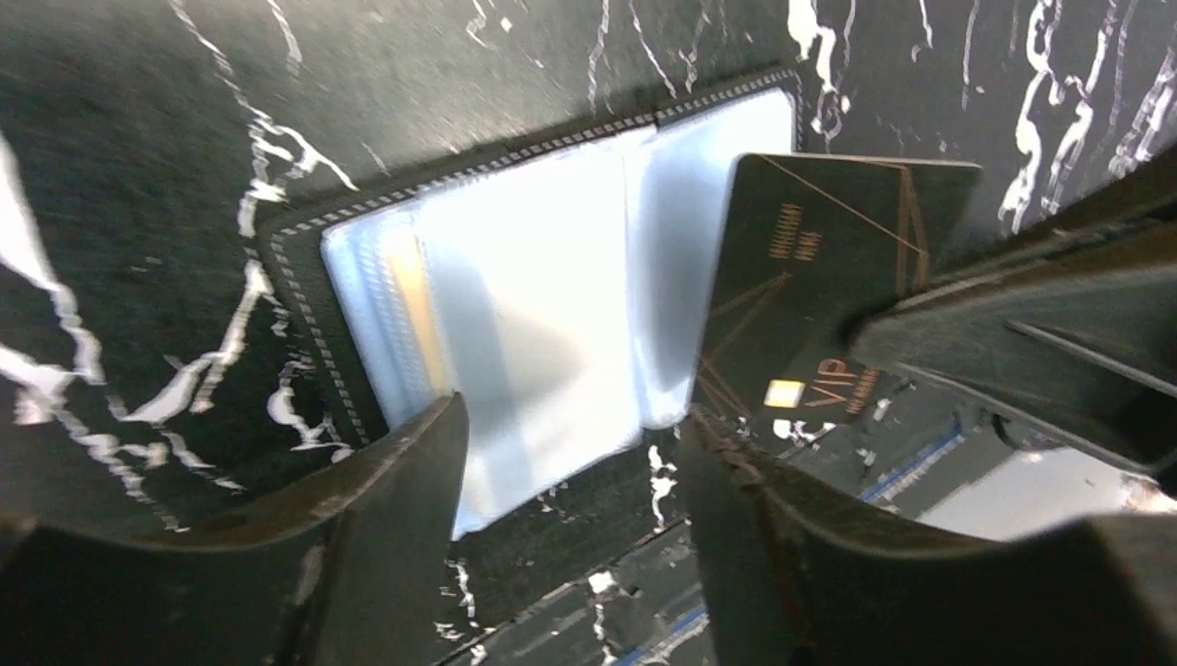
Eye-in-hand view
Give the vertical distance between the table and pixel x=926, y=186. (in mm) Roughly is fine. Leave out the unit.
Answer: 61
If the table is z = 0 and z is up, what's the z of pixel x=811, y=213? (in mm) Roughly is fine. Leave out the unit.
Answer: 47
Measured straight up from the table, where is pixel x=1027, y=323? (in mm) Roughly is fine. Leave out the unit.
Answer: 82
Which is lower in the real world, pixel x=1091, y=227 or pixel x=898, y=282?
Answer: pixel x=898, y=282
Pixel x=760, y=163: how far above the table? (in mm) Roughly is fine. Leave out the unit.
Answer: 41
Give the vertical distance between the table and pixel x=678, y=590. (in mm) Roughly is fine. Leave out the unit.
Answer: 0
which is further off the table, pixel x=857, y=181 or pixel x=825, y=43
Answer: pixel x=857, y=181
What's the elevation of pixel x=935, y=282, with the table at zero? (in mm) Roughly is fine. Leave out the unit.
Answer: 63
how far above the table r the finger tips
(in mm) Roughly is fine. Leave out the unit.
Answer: 29
